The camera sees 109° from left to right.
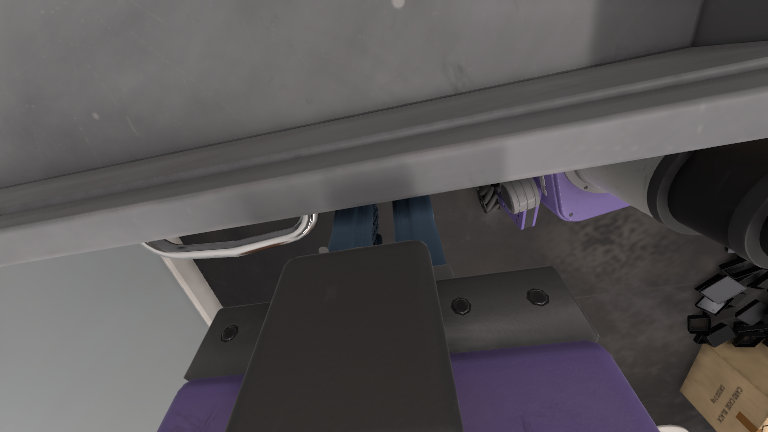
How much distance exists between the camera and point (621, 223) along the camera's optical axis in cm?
104.1

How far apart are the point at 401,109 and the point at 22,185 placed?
311 mm

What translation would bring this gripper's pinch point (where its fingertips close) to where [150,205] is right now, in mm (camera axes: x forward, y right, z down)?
(-48, -94, 11)

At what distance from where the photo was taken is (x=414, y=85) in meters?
0.186

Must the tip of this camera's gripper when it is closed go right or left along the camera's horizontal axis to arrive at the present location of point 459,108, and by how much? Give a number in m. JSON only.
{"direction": "right", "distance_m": 0.036}

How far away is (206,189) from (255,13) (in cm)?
13.1

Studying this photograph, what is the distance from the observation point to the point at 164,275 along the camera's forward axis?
41.24 inches

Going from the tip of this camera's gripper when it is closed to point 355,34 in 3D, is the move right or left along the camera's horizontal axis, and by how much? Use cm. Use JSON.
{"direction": "left", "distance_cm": 1.9}

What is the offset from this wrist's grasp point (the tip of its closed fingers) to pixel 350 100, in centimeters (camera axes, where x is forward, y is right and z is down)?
(3.4, -2.5, -6.5)

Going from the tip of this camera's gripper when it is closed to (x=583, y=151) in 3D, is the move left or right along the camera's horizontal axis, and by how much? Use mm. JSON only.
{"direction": "right", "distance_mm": 68}

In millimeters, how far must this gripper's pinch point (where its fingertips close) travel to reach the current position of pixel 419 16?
110

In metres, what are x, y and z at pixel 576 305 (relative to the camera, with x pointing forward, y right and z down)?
(0.061, 0.043, 0.020)

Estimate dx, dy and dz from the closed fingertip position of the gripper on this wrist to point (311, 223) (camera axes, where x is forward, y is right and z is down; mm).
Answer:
(15, -47, 20)

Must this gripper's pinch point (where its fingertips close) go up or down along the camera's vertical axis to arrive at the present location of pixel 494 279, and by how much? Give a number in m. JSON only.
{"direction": "down", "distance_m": 0.032}

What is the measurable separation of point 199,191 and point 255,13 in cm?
13.2

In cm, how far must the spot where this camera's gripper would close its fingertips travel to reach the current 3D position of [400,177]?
5.7

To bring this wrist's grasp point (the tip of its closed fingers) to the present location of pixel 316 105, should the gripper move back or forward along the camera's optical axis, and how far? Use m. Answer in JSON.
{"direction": "forward", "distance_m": 0.036}

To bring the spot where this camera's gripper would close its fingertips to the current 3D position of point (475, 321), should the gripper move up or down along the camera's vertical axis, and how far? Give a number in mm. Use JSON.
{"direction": "down", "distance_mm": 39}

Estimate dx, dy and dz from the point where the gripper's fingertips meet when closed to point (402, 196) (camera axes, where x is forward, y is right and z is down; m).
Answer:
(-0.053, 0.006, 0.008)

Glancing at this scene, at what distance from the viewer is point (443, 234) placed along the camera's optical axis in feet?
3.553
